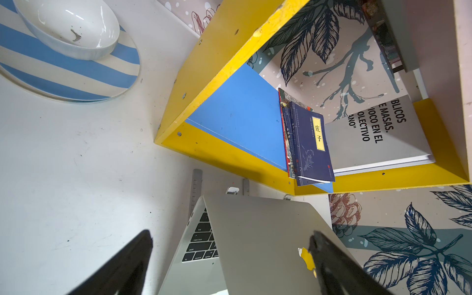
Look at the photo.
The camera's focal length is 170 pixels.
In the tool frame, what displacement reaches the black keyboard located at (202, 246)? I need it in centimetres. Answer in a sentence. Go 5.1 centimeters left, 17.9 centimeters down and 11.2 centimeters forward.
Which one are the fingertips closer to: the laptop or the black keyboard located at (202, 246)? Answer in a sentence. The laptop, it's closer.
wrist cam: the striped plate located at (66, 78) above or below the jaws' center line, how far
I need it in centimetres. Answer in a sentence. Shift 5.5 centimeters up to line up.
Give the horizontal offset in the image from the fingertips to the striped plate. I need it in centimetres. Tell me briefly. Around 28.3 centimeters left.
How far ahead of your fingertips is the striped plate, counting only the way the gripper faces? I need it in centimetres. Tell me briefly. Around 23.6 centimeters to go.
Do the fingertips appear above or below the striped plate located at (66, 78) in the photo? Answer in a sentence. The fingertips appear below the striped plate located at (66, 78) in the photo.
